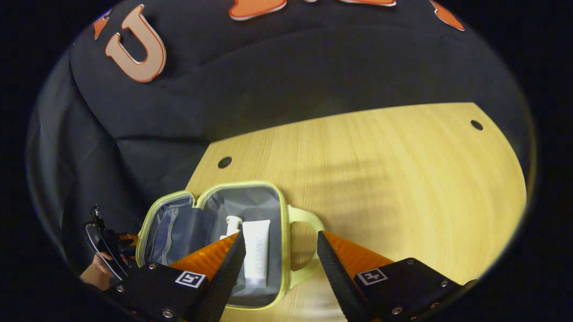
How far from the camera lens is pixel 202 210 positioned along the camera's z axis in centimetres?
31.5

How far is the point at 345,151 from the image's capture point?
0.420m

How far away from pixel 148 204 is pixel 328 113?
87.7 cm

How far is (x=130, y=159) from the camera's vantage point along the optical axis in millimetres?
456

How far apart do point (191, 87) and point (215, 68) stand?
98mm

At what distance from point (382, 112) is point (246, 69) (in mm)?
427

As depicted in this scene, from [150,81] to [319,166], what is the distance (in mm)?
550

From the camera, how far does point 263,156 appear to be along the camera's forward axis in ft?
1.609

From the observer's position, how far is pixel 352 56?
1.171 ft

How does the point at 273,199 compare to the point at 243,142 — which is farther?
the point at 243,142

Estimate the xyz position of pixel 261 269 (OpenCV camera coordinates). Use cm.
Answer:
(-3.8, 20.4, 23.8)

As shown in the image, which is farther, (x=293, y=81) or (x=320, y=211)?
(x=293, y=81)

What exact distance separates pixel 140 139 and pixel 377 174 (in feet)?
2.322

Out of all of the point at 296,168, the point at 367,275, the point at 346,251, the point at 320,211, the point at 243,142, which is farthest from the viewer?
the point at 243,142

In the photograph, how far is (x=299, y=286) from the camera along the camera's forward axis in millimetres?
227

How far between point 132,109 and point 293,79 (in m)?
0.502

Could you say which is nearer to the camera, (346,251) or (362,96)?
(346,251)

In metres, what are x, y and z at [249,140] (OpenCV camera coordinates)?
(-0.120, -0.077, 0.559)

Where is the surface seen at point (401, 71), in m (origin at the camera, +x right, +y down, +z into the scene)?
(0.346, -0.306, 0.371)

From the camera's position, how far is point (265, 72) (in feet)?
1.354

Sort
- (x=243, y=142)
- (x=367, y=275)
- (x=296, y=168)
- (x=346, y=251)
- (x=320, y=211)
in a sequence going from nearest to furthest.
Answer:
(x=367, y=275), (x=346, y=251), (x=320, y=211), (x=296, y=168), (x=243, y=142)

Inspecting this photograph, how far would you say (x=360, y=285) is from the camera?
0.190 feet

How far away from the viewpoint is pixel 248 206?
35.0 centimetres
